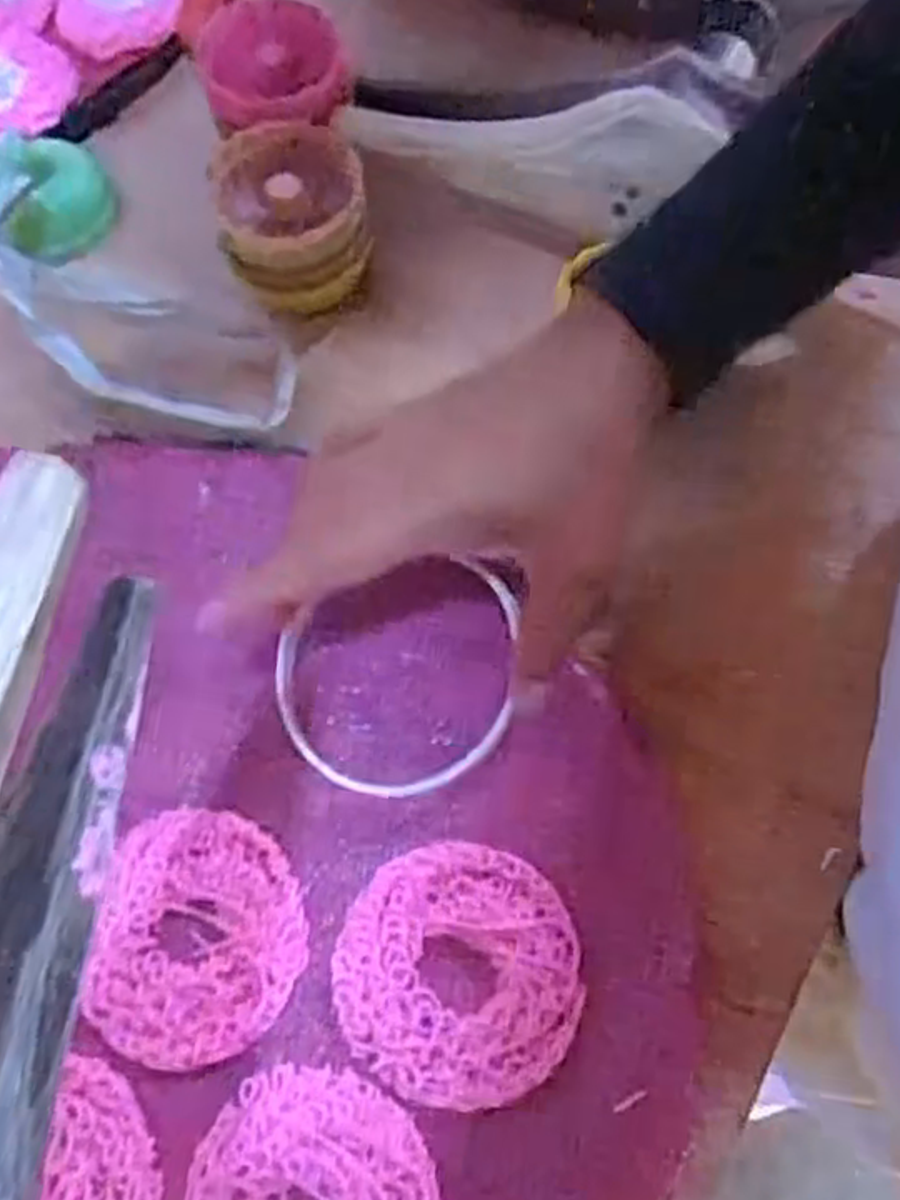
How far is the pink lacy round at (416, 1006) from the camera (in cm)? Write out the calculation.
Edges: (457, 840), (457, 1112)
True span ≈ 8.9 cm
Apparent span = 1112 − 840 = 272 px
Focal length ≈ 1090 px
Distance = focal length × true span / apparent span = 1090 × 8.9 / 272 = 35.7 cm
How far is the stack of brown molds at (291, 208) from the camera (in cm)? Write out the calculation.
Edges: (291, 122), (291, 317)
True span ≈ 8.3 cm
Apparent span = 317 − 122 = 195 px
Distance = focal length × true span / apparent span = 1090 × 8.3 / 195 = 46.4 cm
